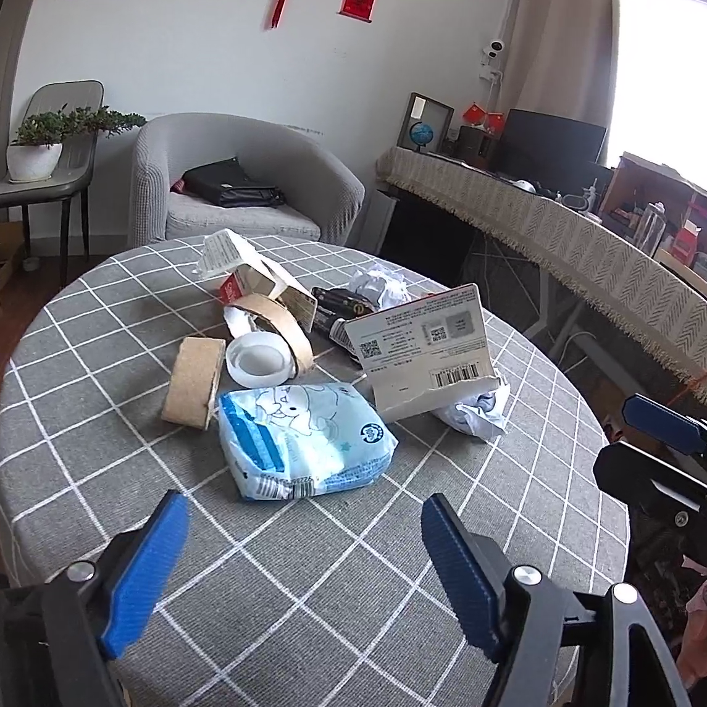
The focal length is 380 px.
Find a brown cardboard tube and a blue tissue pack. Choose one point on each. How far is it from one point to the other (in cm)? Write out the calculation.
Brown cardboard tube: at (194, 384), depth ≈ 16.7 cm
Blue tissue pack: at (302, 443), depth ≈ 16.5 cm
Difference in the image plane ≈ 5.5 cm
Depth difference = 16.7 − 16.5 = 0.2 cm
Total distance = √(difference in the image plane² + depth difference²) = √(5.5² + 0.2²) = 5.5 cm
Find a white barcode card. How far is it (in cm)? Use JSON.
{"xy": [424, 359], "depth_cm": 20.6}
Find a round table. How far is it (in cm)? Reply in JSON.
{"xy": [72, 480], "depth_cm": 14.0}
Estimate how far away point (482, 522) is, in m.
0.17
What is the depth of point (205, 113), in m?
1.14
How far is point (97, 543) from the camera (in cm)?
12.3
